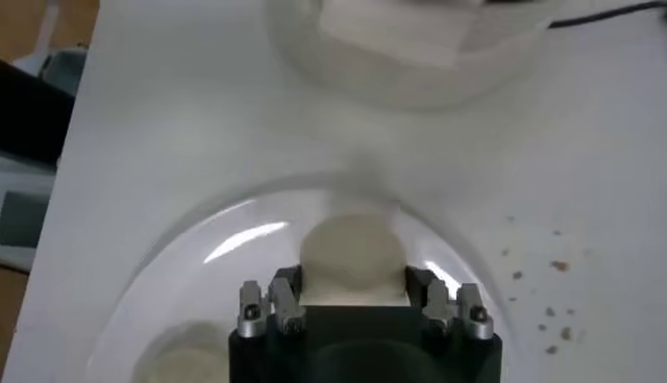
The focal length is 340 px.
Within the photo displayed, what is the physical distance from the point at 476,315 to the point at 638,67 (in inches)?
14.84

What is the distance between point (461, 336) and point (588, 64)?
0.35 m

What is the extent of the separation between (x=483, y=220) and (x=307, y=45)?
0.24 metres

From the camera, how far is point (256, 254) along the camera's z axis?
27.8 centimetres

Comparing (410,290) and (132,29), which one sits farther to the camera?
(132,29)

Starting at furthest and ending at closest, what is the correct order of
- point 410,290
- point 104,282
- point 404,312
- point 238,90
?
point 238,90 > point 104,282 > point 410,290 > point 404,312

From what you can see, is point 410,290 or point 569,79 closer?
point 410,290

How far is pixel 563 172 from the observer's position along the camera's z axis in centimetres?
32.4

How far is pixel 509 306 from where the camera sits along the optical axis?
0.957ft

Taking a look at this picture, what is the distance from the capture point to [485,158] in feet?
1.06

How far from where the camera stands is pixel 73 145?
0.30m

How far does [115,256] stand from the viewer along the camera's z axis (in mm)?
283

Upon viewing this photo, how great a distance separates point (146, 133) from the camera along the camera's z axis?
1.017 feet

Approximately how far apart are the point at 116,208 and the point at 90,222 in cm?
2.3

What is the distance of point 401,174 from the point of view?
1.031 feet

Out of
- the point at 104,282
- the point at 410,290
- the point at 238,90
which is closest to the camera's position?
the point at 410,290

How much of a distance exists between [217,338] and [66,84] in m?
0.95

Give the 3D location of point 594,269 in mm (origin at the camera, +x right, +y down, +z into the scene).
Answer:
(231, 68, 304)

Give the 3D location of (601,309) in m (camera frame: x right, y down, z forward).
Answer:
(0.231, 0.102, 0.296)

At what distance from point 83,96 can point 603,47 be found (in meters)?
0.53

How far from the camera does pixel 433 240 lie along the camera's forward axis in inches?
11.23

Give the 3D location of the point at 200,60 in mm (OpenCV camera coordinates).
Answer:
(-133, -129, 330)

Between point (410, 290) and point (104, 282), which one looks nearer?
point (410, 290)
